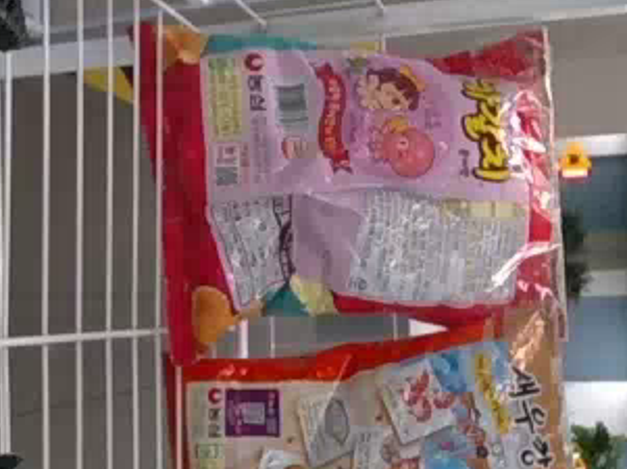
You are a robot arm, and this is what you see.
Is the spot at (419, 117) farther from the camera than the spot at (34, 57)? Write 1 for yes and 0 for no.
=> 0
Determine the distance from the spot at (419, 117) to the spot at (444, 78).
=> Roughly 33mm.
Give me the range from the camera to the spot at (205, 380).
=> Roughly 431mm.
